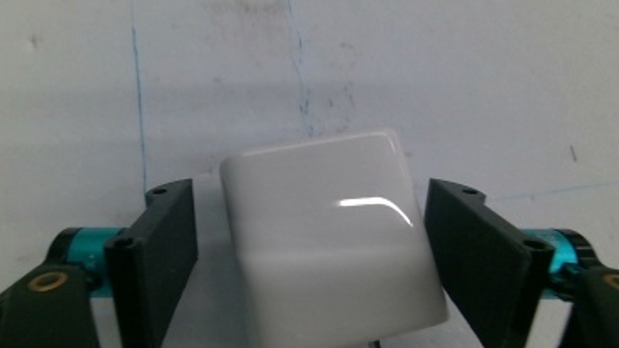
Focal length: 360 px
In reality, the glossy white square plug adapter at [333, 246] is 4 cm wide.
